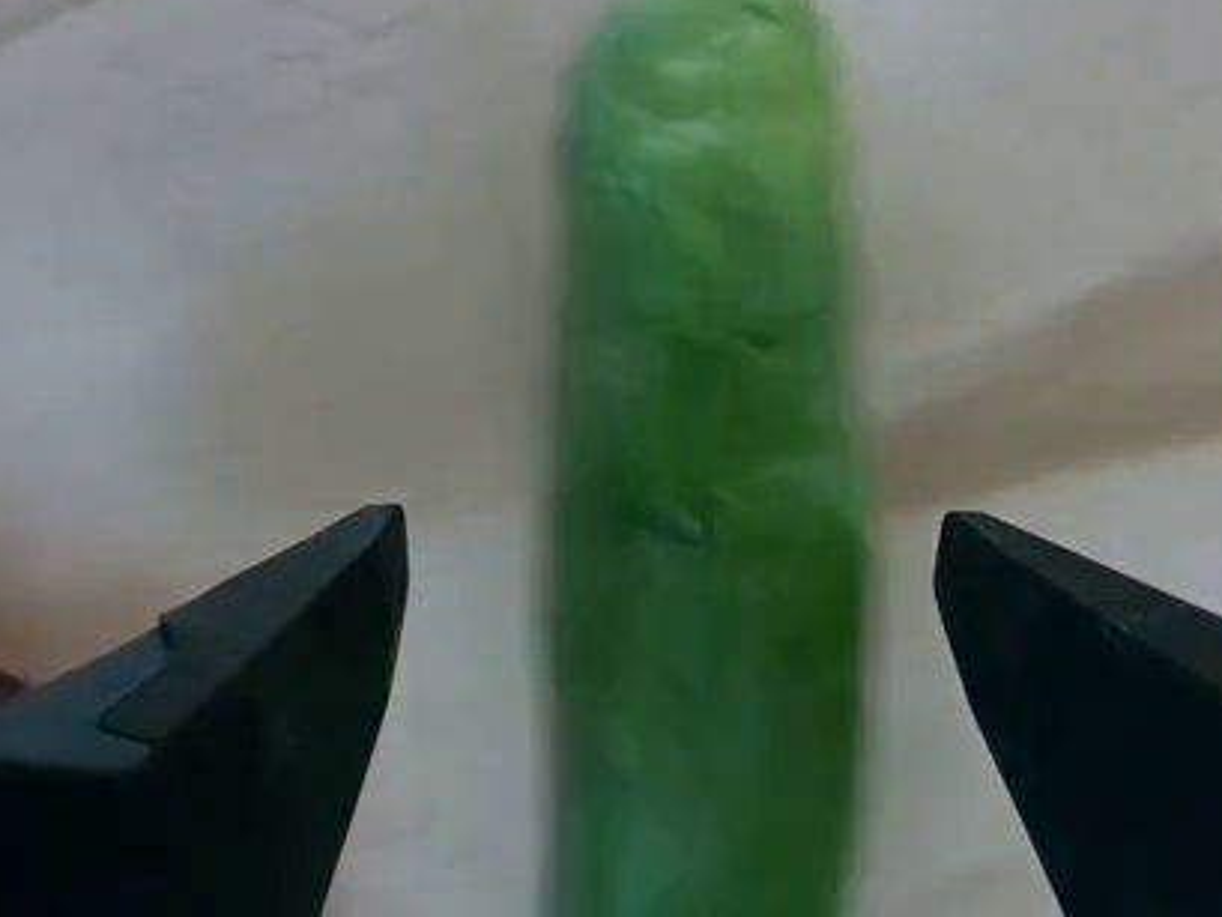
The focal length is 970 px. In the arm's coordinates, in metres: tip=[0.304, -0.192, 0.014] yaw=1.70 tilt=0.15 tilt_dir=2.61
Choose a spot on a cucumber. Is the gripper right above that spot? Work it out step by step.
Cucumber: pixel (709, 410)
Spot straight below the gripper: (686, 540)
Error right in the picture ≈ 0.002 m
Error up in the picture ≈ 0.016 m
Picture right, in the arm's axes = (cos(yaw), sin(yaw)) = (cos(1.70), sin(1.70)) = (-0.129, 0.992)
Picture up, in the arm's axes = (-sin(yaw), cos(yaw)) = (-0.992, -0.129)
Move = error right × picture right + error up × picture up = 0.002 × (-0.129, 0.992) + 0.016 × (-0.992, -0.129) = (-0.016, 0.000) m
Goal = tip + move = (0.304, -0.192) + (-0.016, 0.000) = (0.288, -0.192) m
Length of the move = √((-0.016)² + 0.000²) = 0.016 m
Lined up (within 0.02 m)? 0.016 < 0.02, so yes
